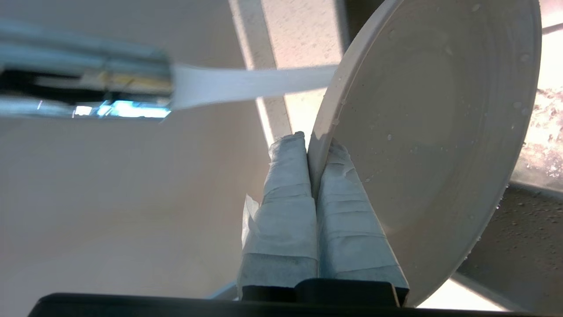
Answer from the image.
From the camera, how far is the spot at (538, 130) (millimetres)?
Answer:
About 373 millimetres.
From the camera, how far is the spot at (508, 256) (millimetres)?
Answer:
About 323 millimetres.
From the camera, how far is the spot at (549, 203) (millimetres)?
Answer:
About 364 millimetres.
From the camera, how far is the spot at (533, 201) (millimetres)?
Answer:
About 374 millimetres.
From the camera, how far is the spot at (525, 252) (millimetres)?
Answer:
About 320 millimetres.
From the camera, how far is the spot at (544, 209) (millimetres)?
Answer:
About 359 millimetres.
